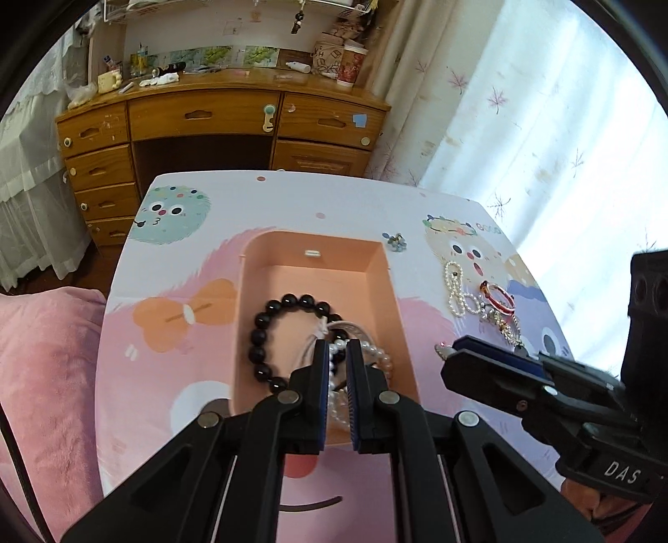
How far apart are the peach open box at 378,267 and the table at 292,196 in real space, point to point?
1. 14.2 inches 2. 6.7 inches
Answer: 2. 6.7 inches
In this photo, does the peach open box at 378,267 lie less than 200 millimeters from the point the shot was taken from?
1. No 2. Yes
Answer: 1. No
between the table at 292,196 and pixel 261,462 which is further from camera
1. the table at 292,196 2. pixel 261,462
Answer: 1. the table at 292,196
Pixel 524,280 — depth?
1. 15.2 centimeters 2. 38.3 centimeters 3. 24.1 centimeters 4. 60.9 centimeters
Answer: 2. 38.3 centimeters
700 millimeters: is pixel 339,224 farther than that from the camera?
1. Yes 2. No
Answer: 2. No
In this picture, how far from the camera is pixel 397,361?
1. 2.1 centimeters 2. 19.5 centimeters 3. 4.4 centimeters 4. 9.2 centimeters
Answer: 2. 19.5 centimeters
